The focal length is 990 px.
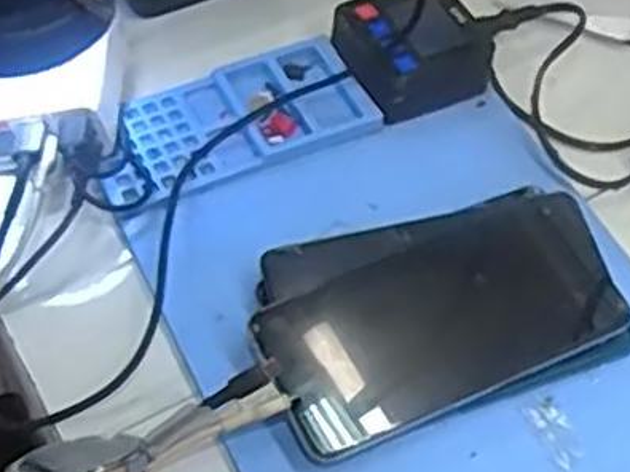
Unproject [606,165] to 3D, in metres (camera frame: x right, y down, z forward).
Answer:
(0.154, -0.037, 0.535)

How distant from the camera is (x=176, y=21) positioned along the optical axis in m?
0.59

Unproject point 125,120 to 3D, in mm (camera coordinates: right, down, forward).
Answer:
(-100, -61, 516)

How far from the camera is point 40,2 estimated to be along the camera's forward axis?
0.42 metres

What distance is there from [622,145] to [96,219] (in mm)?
281

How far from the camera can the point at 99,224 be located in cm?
49.6

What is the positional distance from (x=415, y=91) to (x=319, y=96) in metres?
0.05

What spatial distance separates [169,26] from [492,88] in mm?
193

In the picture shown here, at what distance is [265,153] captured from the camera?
1.682 feet

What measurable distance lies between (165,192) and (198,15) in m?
0.15

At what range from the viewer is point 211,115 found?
53.7 cm

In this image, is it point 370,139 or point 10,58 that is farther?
point 370,139

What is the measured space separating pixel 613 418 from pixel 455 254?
3.93 inches

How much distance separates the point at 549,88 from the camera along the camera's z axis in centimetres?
54.3

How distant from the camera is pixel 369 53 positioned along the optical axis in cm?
53.6

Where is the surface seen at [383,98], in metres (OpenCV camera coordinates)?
(0.036, -0.072, 0.525)

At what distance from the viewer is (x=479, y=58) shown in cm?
54.0

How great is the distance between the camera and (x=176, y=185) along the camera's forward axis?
493mm

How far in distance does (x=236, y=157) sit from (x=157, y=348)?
0.391 feet

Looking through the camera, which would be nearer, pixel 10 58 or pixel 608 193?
pixel 10 58
